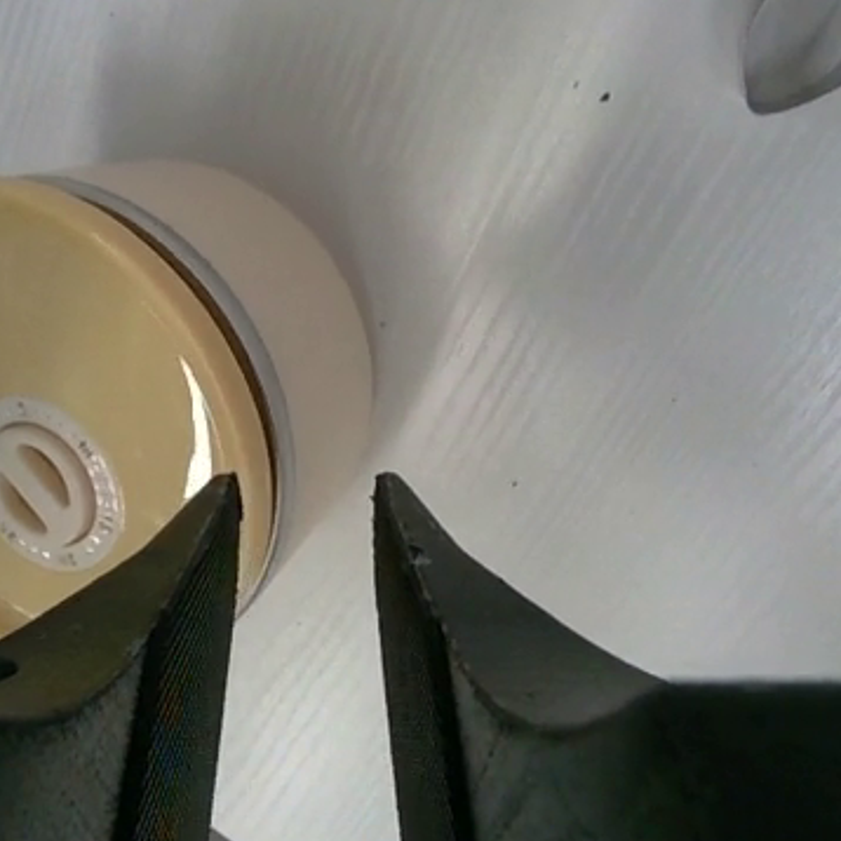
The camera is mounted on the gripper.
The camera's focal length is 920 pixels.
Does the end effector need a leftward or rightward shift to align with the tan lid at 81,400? left
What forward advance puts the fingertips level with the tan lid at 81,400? about 3.5 cm
